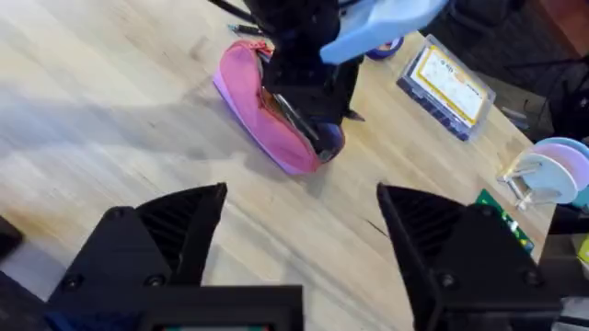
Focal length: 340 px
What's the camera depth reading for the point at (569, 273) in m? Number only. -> 1.525
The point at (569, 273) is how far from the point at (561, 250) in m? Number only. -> 0.162
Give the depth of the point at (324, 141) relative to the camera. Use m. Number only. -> 0.515
